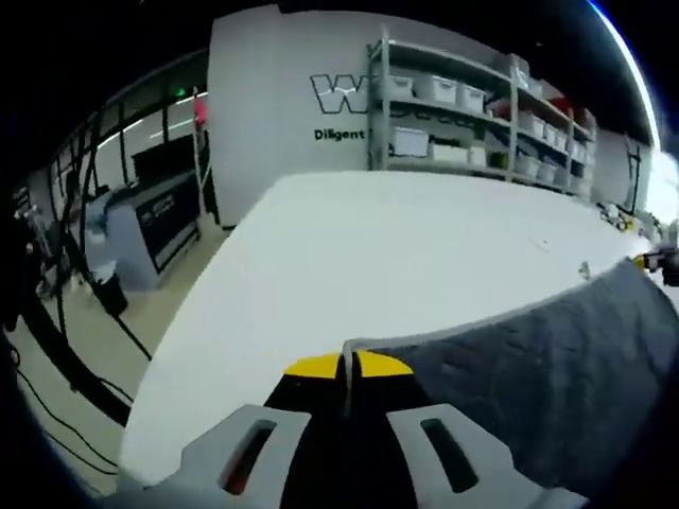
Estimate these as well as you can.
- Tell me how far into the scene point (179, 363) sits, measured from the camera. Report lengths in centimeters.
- 11.5 centimeters
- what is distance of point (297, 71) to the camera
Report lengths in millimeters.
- 1721 millimeters
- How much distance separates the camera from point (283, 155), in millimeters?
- 2123 millimeters
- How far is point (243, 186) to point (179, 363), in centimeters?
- 233.6 centimeters
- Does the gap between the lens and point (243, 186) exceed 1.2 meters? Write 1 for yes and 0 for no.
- 1
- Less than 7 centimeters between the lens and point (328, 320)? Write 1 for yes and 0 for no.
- 0
